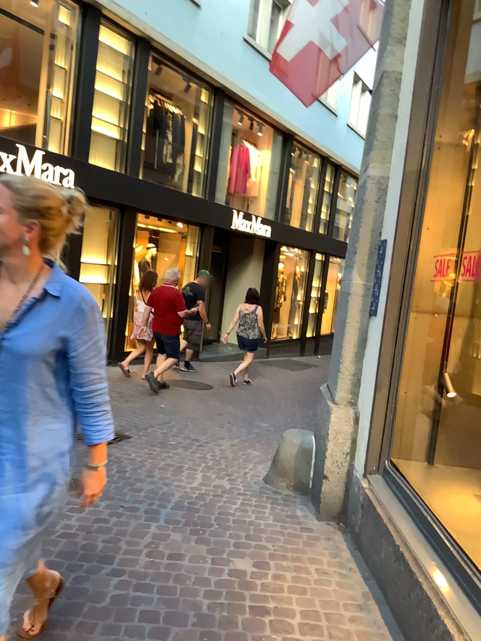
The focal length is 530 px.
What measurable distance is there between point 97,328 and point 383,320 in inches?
73.7

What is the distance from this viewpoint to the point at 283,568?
261cm

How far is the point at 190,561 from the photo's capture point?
260 cm

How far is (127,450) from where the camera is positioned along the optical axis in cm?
428

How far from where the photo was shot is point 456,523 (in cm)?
222

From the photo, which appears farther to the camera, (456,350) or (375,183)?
(375,183)

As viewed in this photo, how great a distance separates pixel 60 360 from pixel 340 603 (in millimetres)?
1716

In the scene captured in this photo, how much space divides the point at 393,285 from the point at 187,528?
1764 millimetres

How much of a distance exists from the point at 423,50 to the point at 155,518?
9.79 ft

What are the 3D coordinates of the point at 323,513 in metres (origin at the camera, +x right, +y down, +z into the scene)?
(0.51, 1.23, 3.27)

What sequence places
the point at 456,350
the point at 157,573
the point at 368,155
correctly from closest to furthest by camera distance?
1. the point at 157,573
2. the point at 456,350
3. the point at 368,155

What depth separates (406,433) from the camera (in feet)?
9.84

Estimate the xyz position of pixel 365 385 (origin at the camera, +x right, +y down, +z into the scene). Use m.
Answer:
(0.77, 0.44, 3.24)

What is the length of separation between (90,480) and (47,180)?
915 millimetres

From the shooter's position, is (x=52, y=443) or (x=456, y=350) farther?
(x=456, y=350)

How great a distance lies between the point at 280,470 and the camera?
12.6ft

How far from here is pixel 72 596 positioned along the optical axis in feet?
7.33

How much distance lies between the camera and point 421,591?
2.01 metres

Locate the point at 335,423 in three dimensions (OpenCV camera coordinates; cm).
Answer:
(59, 68, 329)

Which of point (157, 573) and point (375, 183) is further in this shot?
point (375, 183)

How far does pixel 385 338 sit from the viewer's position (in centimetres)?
297

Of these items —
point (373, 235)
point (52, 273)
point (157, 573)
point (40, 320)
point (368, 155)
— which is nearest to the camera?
point (40, 320)

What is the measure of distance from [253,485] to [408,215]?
211cm
